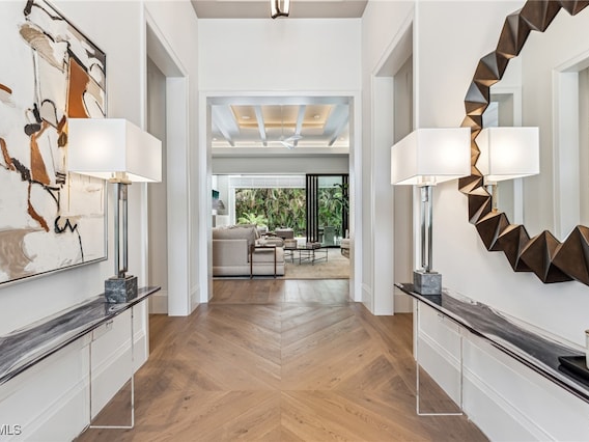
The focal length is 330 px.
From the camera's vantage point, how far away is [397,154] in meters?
2.11

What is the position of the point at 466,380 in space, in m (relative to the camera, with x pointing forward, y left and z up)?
(1.96, -0.99, -0.92)

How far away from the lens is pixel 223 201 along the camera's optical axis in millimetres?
11723

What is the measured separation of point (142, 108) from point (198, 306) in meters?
2.51

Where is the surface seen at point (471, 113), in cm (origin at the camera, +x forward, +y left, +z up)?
(183, -95, 58)

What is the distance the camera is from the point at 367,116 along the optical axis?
159 inches

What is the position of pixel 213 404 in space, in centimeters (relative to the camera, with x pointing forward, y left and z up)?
(200, 50, -111)

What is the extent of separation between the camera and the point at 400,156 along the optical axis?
2.04m

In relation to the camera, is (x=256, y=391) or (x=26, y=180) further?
(x=256, y=391)

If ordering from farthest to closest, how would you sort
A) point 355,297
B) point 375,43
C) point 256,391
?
point 355,297 > point 375,43 > point 256,391

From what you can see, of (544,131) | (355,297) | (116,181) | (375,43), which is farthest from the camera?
(355,297)

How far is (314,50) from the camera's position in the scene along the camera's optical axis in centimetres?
433

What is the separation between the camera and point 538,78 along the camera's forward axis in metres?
1.39

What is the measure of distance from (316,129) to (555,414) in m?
7.84

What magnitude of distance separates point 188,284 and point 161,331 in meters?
0.64

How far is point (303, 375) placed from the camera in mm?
2366

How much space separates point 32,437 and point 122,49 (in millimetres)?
2294

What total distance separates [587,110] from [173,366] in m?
2.75

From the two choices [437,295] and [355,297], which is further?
[355,297]

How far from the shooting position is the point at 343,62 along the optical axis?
171 inches

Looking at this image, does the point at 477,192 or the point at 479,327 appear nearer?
the point at 479,327

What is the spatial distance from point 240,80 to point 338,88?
4.22 feet

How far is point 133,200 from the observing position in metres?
2.43
